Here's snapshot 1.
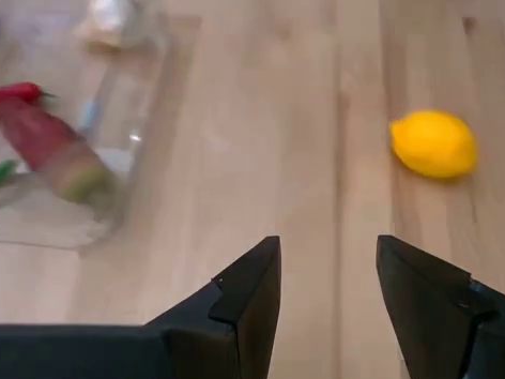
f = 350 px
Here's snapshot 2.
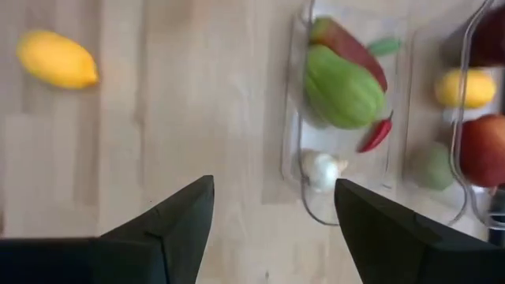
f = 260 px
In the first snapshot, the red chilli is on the left.
